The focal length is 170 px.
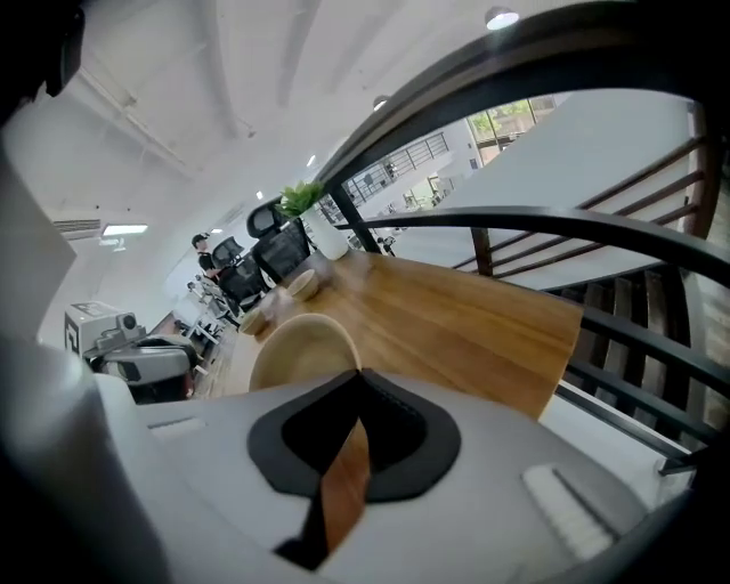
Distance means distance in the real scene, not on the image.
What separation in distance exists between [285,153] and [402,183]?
3.96m

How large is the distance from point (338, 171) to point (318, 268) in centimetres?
37.4

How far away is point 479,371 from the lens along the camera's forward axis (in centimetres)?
15.4

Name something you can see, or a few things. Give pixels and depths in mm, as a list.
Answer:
- bowl (298, 349): 154 mm

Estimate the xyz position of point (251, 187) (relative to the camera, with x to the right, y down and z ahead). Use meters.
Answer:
(-2.955, -2.737, 3.864)

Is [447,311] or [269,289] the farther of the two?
[269,289]

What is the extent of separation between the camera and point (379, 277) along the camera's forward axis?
403 mm

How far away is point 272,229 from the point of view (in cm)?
97.8

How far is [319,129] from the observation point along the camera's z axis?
389.8 centimetres

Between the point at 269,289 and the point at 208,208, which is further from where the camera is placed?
the point at 208,208

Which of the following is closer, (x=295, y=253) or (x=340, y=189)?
(x=340, y=189)

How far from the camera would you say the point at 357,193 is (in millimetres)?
5447

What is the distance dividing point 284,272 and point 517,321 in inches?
48.34

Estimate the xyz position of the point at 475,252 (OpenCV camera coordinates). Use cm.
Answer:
(158.1, -47.9, 207.6)

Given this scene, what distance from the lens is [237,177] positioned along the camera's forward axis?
3.49 metres

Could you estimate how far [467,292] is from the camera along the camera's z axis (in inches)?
9.41

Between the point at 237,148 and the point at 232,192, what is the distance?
1.15 m

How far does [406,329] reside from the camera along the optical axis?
10.05 inches
